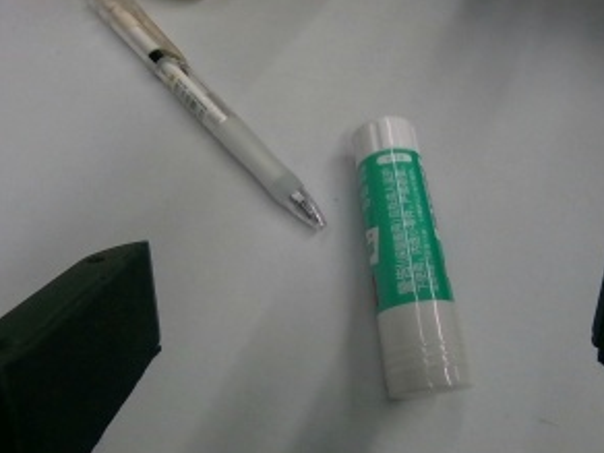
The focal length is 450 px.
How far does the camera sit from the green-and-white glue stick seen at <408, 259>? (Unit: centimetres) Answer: Somewhere near 14.0 cm.
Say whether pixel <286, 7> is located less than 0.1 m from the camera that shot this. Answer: nope
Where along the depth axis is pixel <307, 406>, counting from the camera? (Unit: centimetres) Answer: It's about 14.1 cm away.
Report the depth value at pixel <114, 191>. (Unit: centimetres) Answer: Looks like 16.4 cm.
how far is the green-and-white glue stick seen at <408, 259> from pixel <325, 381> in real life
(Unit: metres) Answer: 0.048 m
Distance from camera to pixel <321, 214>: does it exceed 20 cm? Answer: nope
